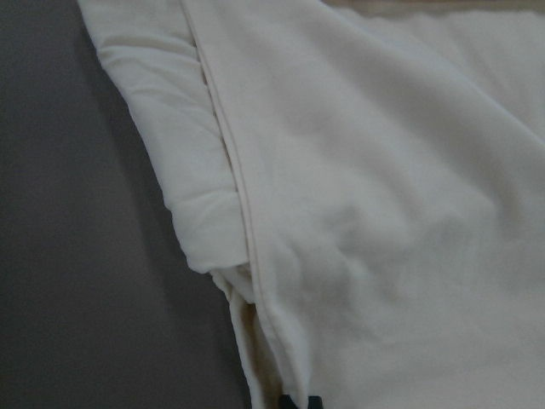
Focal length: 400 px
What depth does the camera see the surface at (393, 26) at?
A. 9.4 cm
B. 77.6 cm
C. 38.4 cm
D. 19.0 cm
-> D.
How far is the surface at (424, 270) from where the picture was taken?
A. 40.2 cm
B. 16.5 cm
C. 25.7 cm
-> B.
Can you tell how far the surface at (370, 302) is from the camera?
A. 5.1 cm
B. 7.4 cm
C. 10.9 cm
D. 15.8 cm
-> D.
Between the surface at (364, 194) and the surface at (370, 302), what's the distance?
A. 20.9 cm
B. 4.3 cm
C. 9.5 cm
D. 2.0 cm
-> B.
